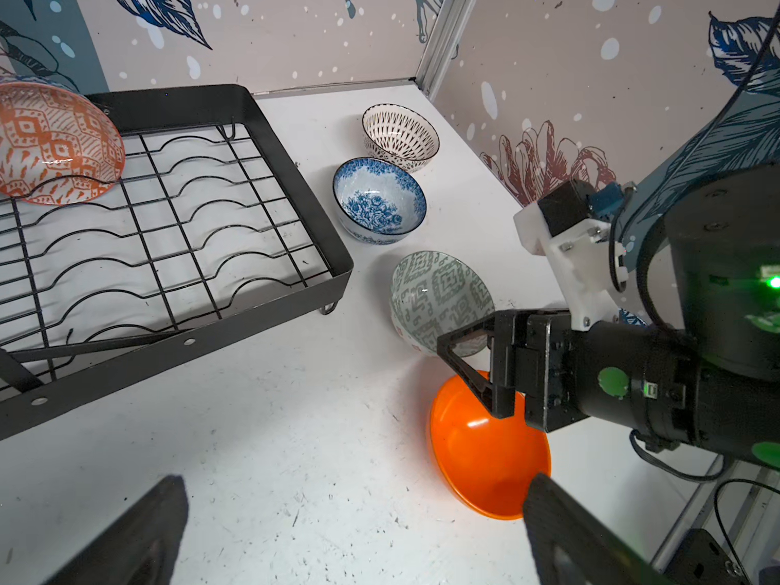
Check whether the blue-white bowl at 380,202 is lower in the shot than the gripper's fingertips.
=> No.
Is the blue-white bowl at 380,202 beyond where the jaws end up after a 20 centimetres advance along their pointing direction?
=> Yes.
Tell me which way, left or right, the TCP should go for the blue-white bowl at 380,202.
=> Right.
